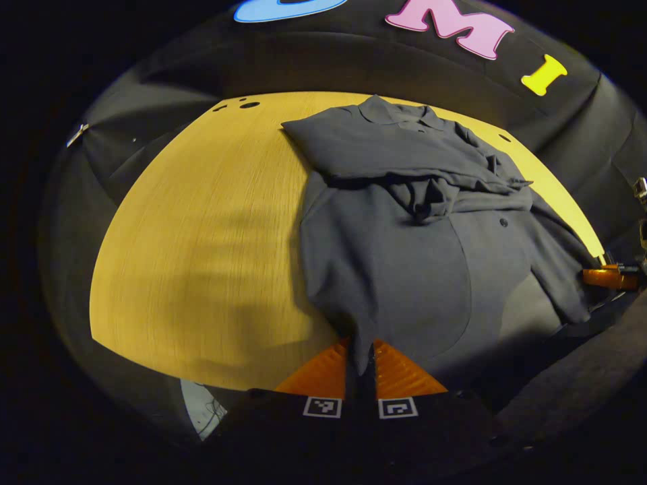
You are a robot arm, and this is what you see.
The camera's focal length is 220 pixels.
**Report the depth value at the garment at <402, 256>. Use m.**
0.180 m

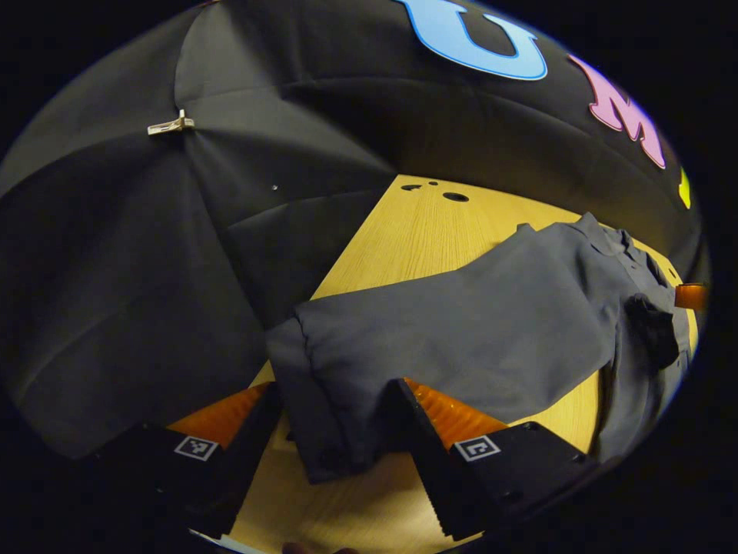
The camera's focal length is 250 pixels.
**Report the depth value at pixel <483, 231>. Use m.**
0.350 m

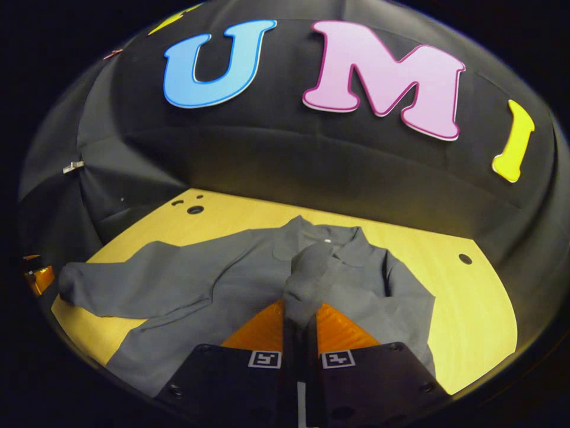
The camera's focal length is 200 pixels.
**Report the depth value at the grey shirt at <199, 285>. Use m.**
0.289 m

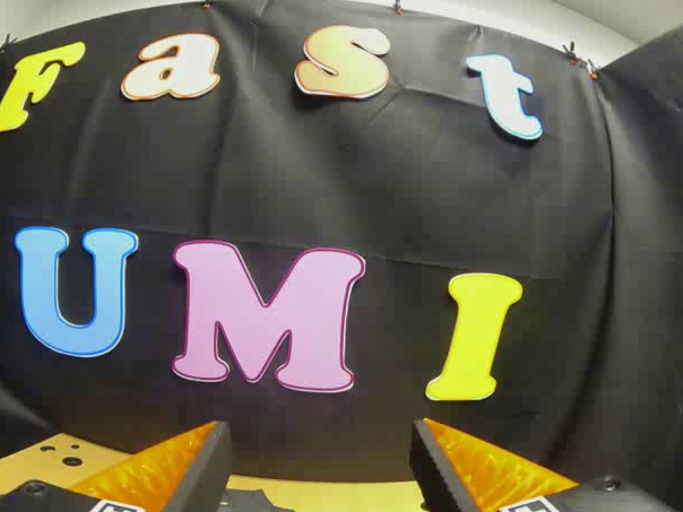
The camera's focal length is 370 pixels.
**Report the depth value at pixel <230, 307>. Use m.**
0.678 m

